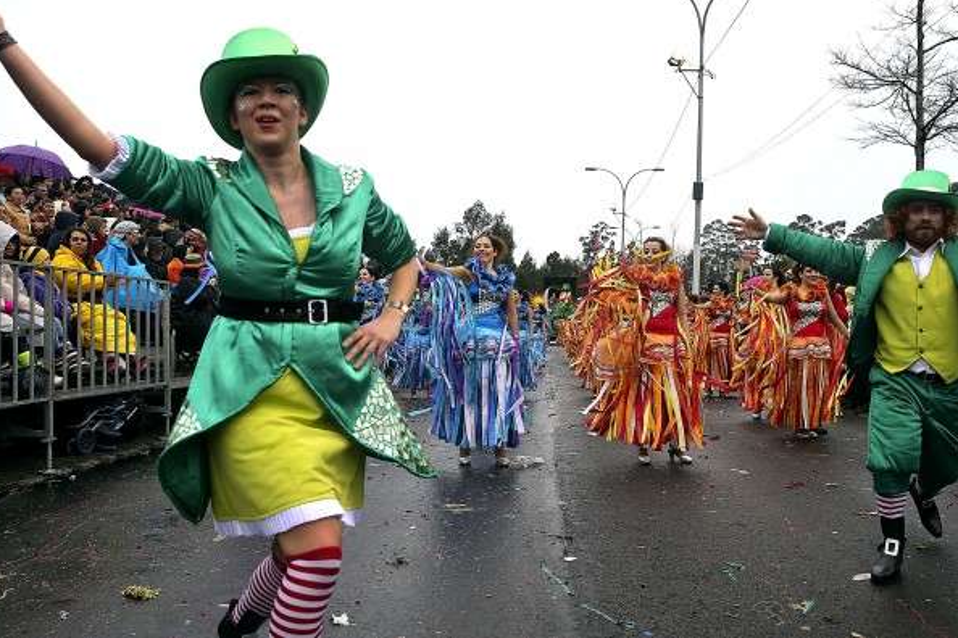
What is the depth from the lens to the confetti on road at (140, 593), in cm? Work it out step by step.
Edge pixels: (120, 593), (159, 593)
Physical size across the line of sight ≈ 17.4 cm
Size in pixels = 159 − 120 = 39 px
Focal length ≈ 990 px
Distance = focal length × physical size / size in pixels = 990 × 17.4 / 39 = 441.7 cm
